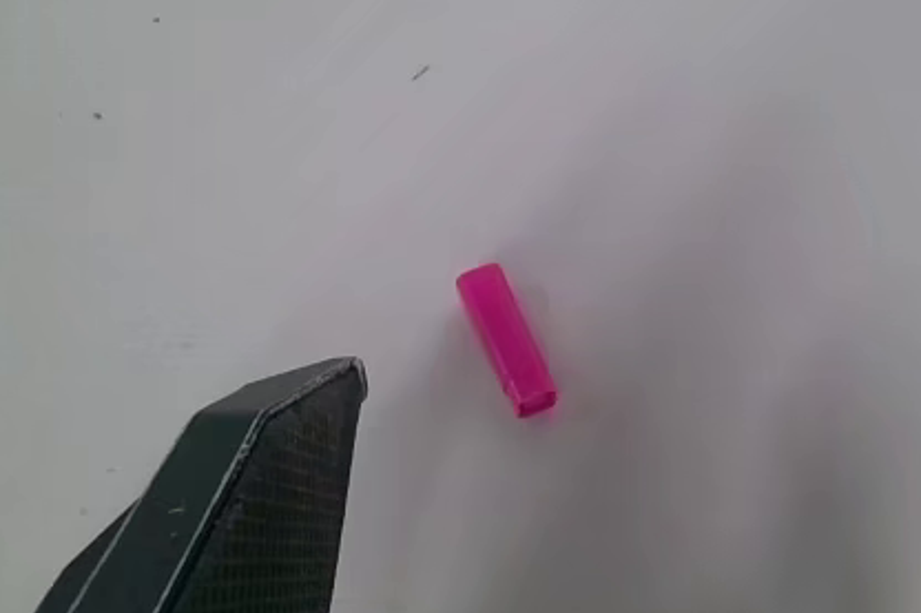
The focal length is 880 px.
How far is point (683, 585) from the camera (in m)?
0.149
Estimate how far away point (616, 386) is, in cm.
17.0
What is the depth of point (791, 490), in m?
0.158
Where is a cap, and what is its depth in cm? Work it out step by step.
Pixel: (508, 339)
Opposite edges: (473, 268), (542, 410)
Apparent size = √((542 − 473)² + (410 − 268)²) = 158 px
Actual size ≈ 3.0 cm
Depth = focal length × actual size / apparent size = 880 × 3.0 / 158 = 16.7 cm
